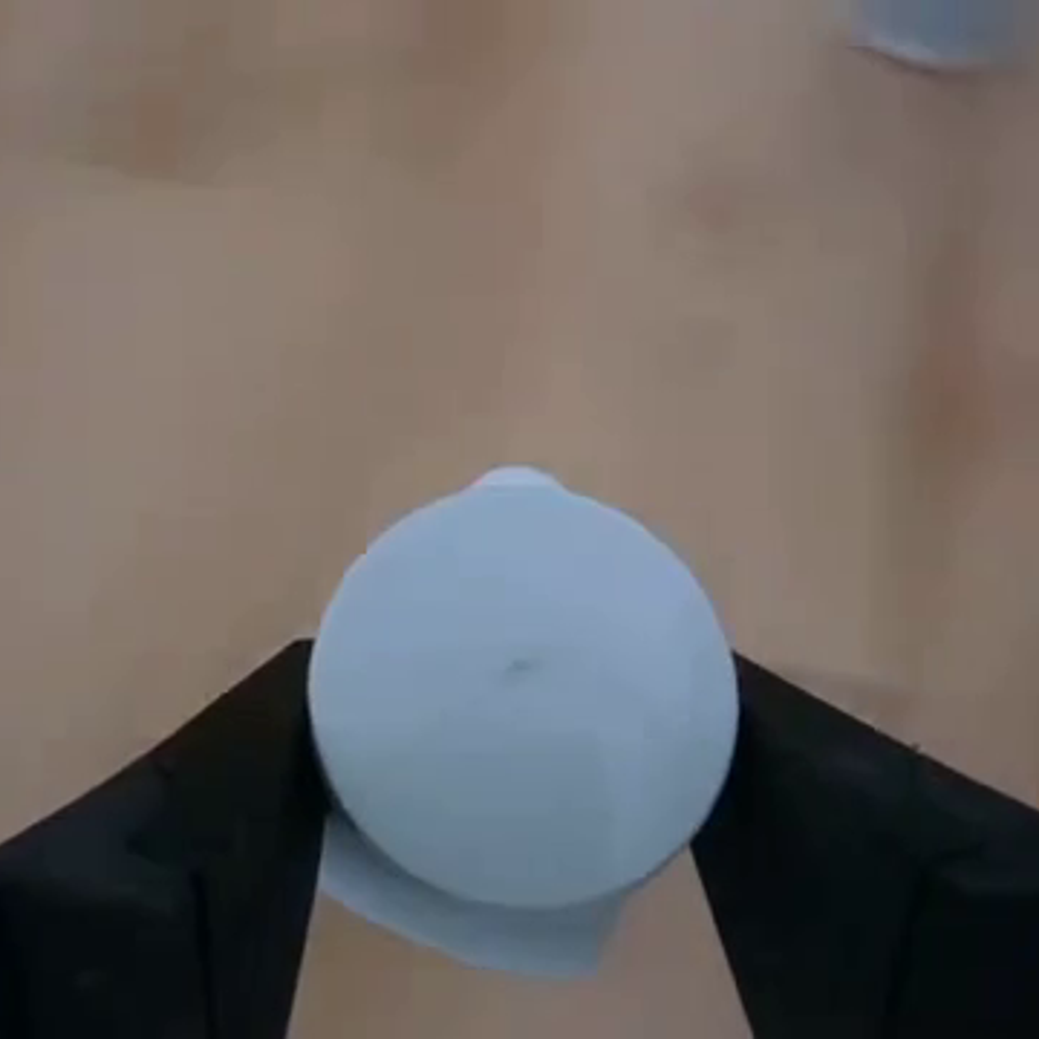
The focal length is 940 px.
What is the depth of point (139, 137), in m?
0.240
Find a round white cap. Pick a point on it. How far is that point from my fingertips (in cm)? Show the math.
Where the fingertips would meet: at (505, 691), depth ≈ 11.0 cm
Round white cap: at (347, 734), depth ≈ 8.1 cm
Forward = object depth − fingertip depth = 8.1 − 11.0 = -2.9 cm
Right of the fingertips ≈ -1.6 cm
Down from the fingertips ≈ -0.1 cm
Total distance = √(forward² + right² + down²) = √((-2.9)² + (-1.6)² + (-0.1)²) = 3.3 cm
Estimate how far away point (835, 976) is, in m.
0.069
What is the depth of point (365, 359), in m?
0.224
